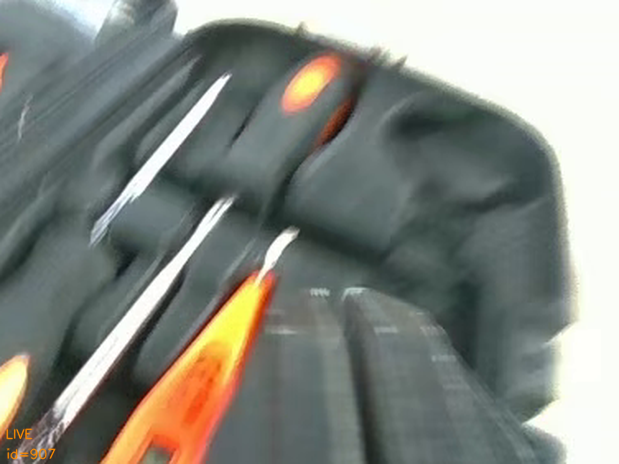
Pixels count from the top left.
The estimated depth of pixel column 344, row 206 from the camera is 185 mm.
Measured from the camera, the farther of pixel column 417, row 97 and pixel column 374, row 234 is pixel column 417, row 97.
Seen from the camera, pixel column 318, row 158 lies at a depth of 197 mm.
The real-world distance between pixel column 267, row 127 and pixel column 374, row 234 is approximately 48 mm.
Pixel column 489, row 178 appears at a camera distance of 209 mm.
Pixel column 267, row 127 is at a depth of 199 mm.
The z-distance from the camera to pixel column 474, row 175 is 209 mm.
